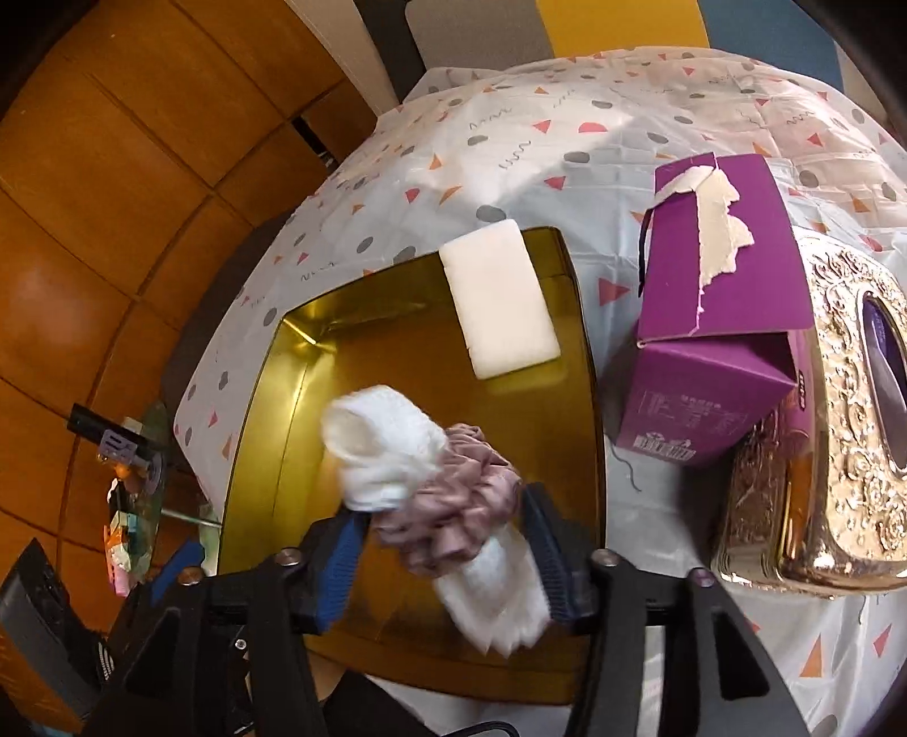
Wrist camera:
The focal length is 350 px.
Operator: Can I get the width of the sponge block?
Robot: 6 cm
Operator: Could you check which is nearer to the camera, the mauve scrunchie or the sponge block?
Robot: the mauve scrunchie
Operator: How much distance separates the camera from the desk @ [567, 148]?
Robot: 32 cm
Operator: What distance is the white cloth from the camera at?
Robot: 10 cm
